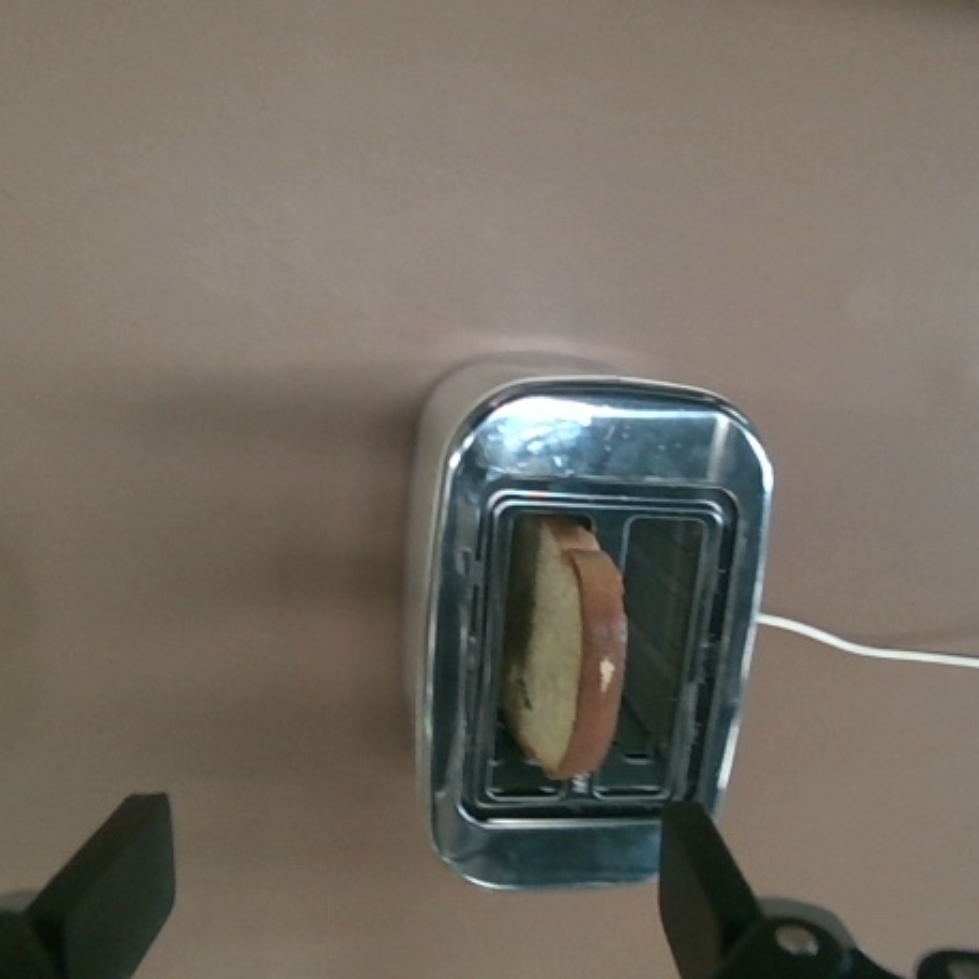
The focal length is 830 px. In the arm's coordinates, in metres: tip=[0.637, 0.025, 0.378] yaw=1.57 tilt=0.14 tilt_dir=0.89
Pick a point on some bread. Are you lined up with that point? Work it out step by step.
Bread: at (568, 622)
Going straight down, the gripper lands at: (392, 491)
Offset right in the picture ≈ 0.067 m
Offset up in the picture ≈ -0.020 m
Picture right, in the arm's axes = (cos(yaw), sin(yaw)) = (cos(1.57), sin(1.57)) = (0.001, 1.000)
Picture up, in the arm's axes = (-sin(yaw), cos(yaw)) = (-1.000, 0.001)
Move = offset right × picture right + offset up × picture up = 0.067 × (0.001, 1.000) + (-0.020) × (-1.000, 0.001) = (0.020, 0.067) m
Target = tip + move = (0.637, 0.025) + (0.020, 0.067) = (0.657, 0.092) m
Distance to move = √(0.020² + 0.067²) = 0.070 m
Lined up (within 0.02 m)? 0.070 ≥ 0.02, so no
